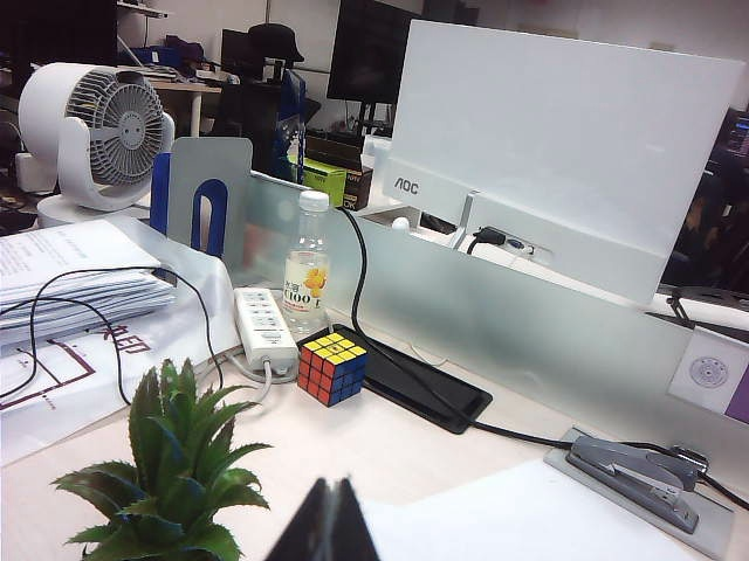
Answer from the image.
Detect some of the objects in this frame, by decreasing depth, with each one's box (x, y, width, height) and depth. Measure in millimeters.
green box: [289, 158, 57, 49]; 1067 mm
white fan: [16, 63, 158, 149]; 847 mm
clear plastic bottle: [282, 191, 47, 143]; 738 mm
white AOC monitor: [384, 21, 360, 282]; 735 mm
white paper sheet: [0, 220, 158, 70]; 669 mm
white power strip: [234, 288, 64, 84]; 668 mm
paper stack: [0, 221, 176, 125]; 660 mm
rubik's cube: [297, 333, 69, 74]; 602 mm
metal bookend: [544, 429, 190, 131]; 543 mm
gray stapler: [566, 436, 133, 98]; 541 mm
white paper sheet: [363, 460, 333, 101]; 520 mm
green succulent plant: [54, 361, 215, 200]; 239 mm

